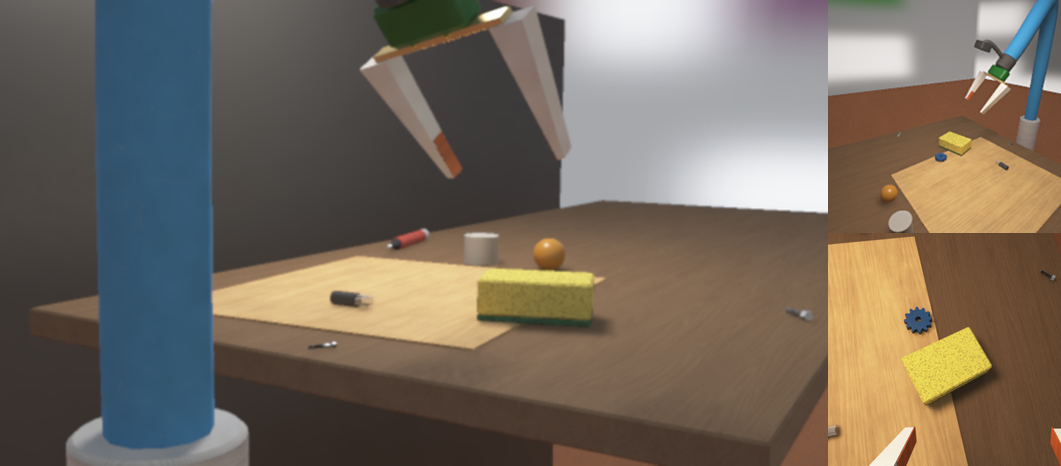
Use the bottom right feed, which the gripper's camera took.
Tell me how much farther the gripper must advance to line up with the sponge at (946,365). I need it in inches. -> About 5.0 inches.
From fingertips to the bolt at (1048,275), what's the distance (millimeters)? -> Estimated at 335 millimeters.
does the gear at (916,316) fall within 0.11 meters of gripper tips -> No.
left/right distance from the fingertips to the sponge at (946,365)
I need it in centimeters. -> Just about 4.8 centimeters left.
